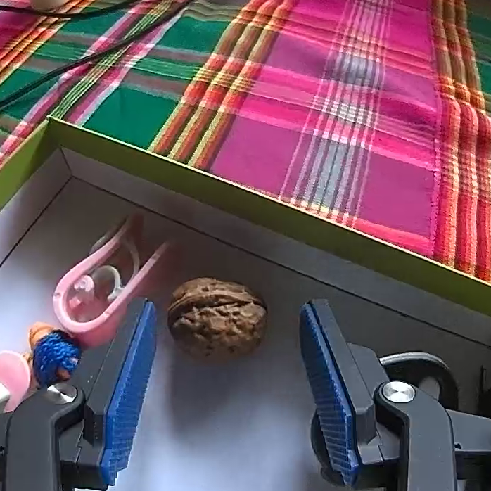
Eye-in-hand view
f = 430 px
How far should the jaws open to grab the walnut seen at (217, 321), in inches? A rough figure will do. roughly 1 in
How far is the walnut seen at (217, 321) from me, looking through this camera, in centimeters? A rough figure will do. roughly 12 cm
